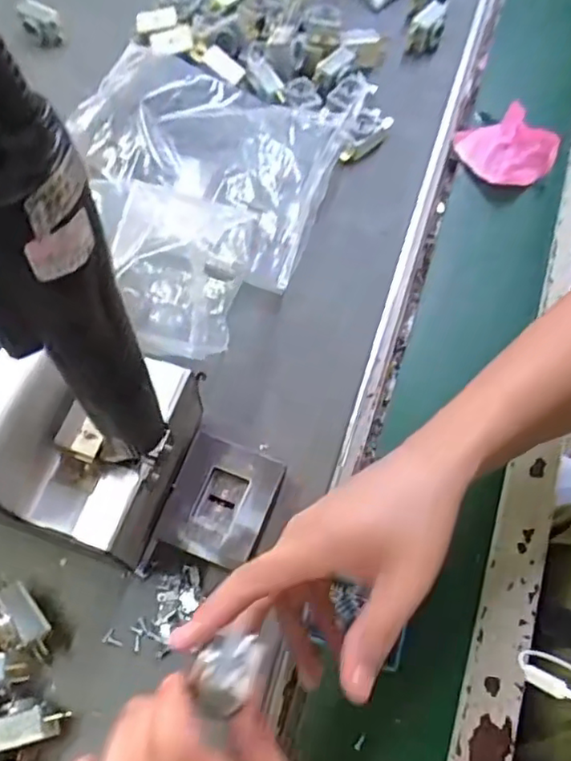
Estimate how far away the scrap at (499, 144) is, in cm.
61.7
